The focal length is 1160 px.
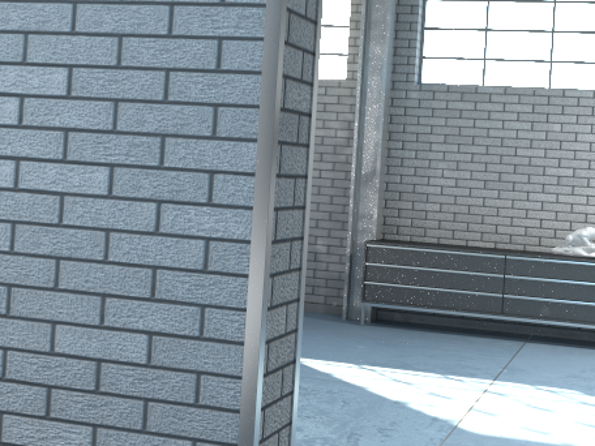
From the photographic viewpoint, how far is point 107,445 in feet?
8.42

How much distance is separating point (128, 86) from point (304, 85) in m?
0.40

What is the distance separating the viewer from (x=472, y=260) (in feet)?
29.9

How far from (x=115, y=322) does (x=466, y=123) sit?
24.1ft

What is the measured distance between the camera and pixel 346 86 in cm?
990

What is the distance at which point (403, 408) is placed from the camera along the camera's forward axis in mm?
6218

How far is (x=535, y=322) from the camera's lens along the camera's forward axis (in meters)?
8.96

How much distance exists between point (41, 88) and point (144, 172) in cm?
32

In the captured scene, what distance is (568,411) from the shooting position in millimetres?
6446

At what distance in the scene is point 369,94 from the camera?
9616mm

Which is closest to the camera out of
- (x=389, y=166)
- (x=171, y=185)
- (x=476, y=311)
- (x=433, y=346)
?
(x=171, y=185)

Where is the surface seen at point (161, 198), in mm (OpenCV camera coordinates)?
(-296, -53, 2511)

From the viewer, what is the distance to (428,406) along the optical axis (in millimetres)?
6334

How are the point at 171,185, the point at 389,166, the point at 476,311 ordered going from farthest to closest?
the point at 389,166 → the point at 476,311 → the point at 171,185

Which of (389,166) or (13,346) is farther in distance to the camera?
(389,166)

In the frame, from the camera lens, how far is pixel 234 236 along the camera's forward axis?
8.09 ft

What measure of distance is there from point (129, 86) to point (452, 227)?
7.34 m

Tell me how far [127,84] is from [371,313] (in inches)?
284

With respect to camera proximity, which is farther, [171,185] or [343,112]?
[343,112]

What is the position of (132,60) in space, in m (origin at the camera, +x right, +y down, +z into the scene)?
(-0.36, -0.36, 2.52)

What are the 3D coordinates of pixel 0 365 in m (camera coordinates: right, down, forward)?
(-0.67, 0.32, 2.64)

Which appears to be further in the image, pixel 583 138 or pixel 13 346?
pixel 583 138

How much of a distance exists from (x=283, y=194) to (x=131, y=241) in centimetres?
35
